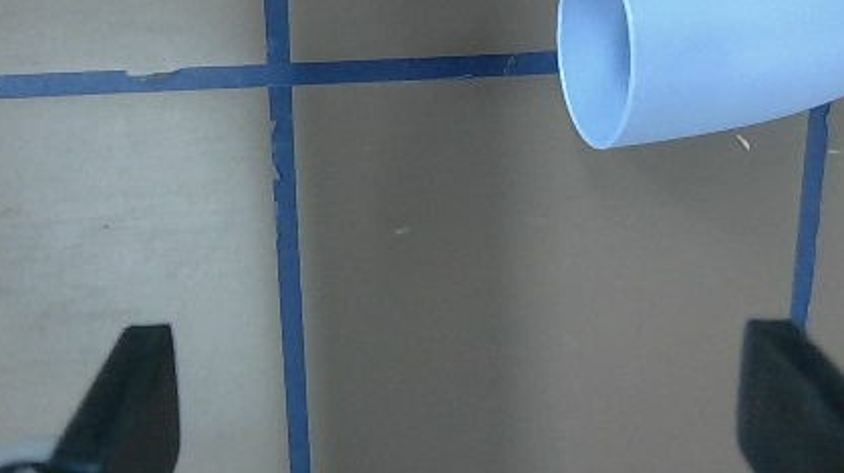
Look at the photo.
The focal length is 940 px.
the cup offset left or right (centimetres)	right: 8.8
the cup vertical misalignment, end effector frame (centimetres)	up: 2.9
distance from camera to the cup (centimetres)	33.2
